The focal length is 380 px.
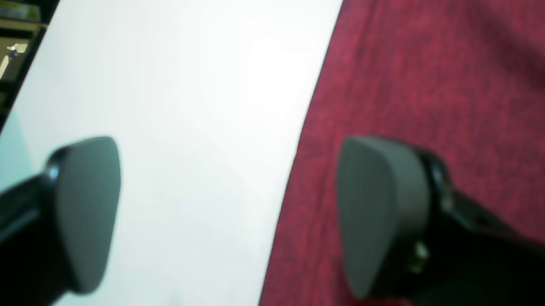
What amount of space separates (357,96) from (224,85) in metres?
0.072

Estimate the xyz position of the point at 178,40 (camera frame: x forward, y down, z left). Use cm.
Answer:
(23.5, -6.9, 5.8)

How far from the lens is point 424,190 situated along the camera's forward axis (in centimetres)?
7.7

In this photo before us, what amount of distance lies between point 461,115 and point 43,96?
26.8cm

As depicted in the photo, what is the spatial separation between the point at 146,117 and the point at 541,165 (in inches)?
7.35

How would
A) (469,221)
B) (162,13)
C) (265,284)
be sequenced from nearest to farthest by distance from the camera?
(469,221) → (265,284) → (162,13)

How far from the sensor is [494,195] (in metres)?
0.143

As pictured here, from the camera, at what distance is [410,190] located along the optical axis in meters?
0.076

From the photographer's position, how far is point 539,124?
0.482ft

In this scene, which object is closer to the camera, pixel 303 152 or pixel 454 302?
pixel 454 302

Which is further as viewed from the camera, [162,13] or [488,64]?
[162,13]

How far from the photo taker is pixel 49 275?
7.3 cm

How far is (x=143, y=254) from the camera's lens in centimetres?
18.3

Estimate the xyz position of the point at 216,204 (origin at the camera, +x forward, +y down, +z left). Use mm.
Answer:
(180, 25, 27)

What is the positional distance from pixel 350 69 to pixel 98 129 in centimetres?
15.5

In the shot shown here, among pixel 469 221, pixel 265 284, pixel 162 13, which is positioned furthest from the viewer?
pixel 162 13

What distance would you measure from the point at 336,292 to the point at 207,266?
5.9 centimetres

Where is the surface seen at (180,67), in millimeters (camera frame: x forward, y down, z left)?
(226, -51, 55)

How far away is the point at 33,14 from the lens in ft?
1.601

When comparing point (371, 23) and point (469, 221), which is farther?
point (371, 23)

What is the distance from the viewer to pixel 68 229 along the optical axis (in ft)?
0.243

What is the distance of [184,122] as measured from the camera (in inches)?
8.17

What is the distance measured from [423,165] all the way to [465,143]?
85 mm
